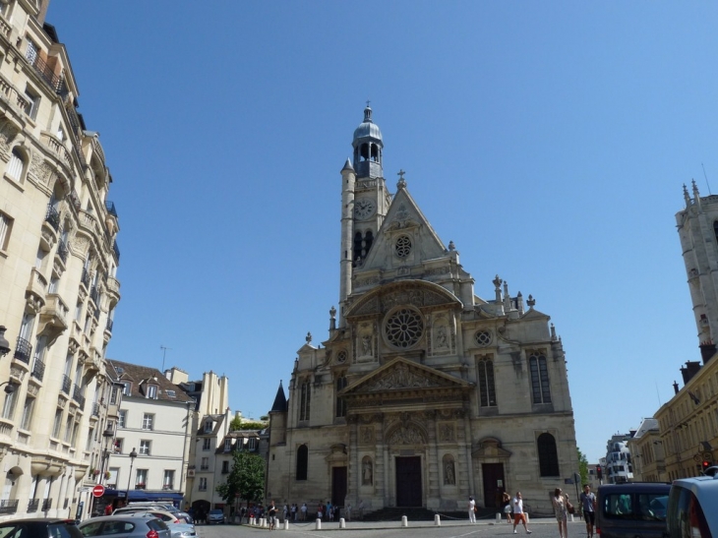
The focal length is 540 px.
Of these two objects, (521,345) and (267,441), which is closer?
(521,345)

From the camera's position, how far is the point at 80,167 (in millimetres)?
19828

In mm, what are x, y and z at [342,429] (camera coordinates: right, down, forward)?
(-1056, 10432, 35312)

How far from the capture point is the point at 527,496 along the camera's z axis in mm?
29500

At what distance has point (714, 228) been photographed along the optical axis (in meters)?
54.4

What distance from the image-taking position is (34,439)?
16.6 m

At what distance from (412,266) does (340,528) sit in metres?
17.9

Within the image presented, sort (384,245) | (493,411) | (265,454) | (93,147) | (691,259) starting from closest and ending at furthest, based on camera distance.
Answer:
(93,147), (493,411), (384,245), (265,454), (691,259)

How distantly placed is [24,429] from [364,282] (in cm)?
2512

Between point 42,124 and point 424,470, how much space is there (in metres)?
26.0

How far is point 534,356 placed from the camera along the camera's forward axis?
32406mm

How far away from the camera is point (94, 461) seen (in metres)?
30.3

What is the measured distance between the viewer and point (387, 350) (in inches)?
1399

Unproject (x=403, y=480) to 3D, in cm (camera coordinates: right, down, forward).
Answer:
(266, 1259, 3231)

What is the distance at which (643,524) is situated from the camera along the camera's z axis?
10000mm

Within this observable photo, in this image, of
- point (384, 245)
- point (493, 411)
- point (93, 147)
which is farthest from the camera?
point (384, 245)

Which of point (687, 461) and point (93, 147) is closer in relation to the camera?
point (93, 147)

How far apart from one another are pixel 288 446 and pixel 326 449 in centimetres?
295

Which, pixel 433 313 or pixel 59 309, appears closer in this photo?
pixel 59 309

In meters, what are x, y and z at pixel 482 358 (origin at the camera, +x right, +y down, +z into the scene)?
(7.62, 5.53, 33.50)

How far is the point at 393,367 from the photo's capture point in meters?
33.8

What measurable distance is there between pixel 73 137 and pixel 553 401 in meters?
27.1

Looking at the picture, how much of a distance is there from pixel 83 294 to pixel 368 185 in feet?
99.2
